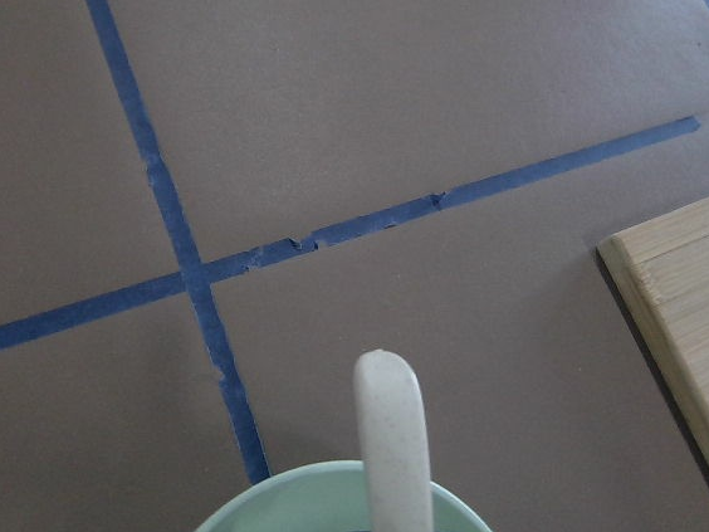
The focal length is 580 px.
more remote of the spot at pixel [576, 52] and the spot at pixel [527, 483]: The spot at pixel [576, 52].
lens-to-spot at pixel [646, 105] distance: 36 cm.
the spot at pixel [615, 81] camera distance: 36 cm.
the spot at pixel [191, 263] or the spot at pixel [604, 27] farther away: The spot at pixel [604, 27].
the spot at pixel [664, 209] distance to camera: 34 cm.
true distance the spot at pixel [527, 483] to the spot at pixel [664, 209]: 18 cm.
